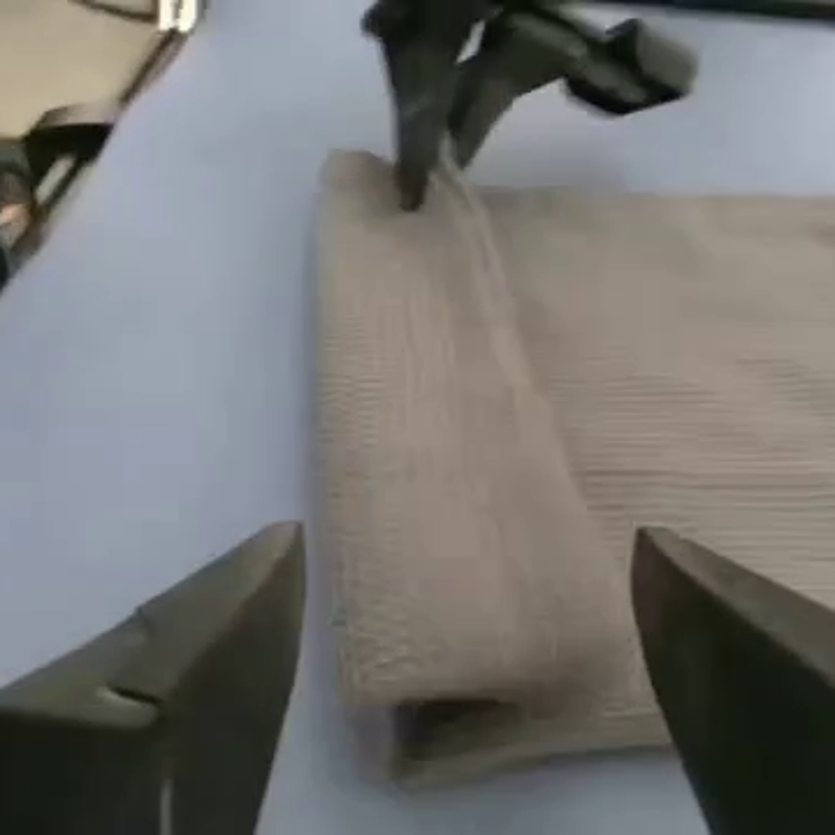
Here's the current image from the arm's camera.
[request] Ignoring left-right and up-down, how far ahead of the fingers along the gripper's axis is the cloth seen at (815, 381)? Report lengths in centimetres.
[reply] about 12.9 centimetres
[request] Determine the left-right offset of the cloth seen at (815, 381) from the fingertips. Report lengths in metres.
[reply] right: 0.118 metres
